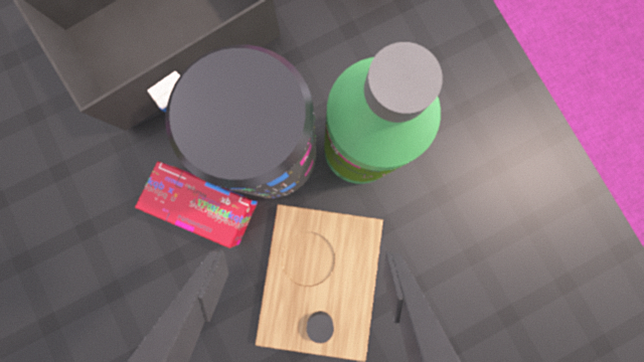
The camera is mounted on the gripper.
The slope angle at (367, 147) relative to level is 57 degrees.
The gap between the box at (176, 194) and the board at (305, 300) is 0.018 m.
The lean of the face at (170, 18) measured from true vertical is 90 degrees.
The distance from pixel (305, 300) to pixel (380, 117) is 0.162 m.
